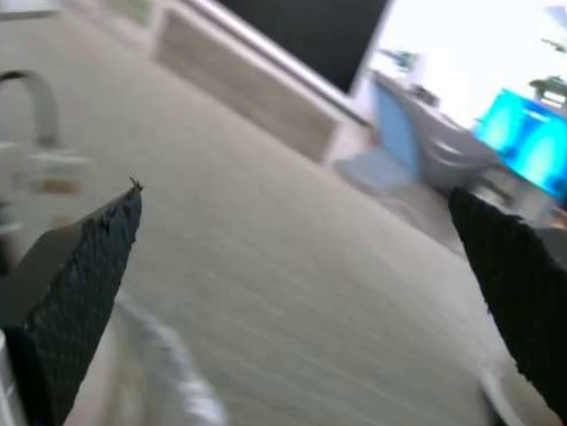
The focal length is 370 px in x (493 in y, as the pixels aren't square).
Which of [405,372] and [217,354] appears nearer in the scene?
[217,354]

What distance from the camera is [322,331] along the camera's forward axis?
4.159 ft

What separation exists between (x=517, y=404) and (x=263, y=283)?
107.2 centimetres

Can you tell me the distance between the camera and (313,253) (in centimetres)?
170.9

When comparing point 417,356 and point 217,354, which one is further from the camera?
point 417,356

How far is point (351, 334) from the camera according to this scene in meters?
1.381

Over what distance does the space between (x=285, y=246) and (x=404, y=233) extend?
5.083ft

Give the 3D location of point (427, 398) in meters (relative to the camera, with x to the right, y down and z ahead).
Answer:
(0.514, 0.499, 1.372)

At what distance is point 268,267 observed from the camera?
4.458 feet

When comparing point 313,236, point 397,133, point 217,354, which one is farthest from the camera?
point 397,133

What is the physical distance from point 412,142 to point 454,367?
345.7cm

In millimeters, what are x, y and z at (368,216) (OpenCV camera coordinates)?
(606, 15, 2710)

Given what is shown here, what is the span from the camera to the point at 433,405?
4.456 ft

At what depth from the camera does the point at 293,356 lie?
3.515 feet

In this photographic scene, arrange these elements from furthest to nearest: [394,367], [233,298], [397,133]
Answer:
[397,133] → [394,367] → [233,298]

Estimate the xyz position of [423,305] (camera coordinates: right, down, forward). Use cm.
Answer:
(74.6, 37.2, 204.8)

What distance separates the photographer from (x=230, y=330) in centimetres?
98.7

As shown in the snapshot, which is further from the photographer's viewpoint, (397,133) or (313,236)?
(397,133)

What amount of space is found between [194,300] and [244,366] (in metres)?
0.191

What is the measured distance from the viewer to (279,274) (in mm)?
1383

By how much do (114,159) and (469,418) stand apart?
149.0 cm

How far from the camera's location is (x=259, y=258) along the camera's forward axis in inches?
54.38

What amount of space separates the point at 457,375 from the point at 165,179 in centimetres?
137.5
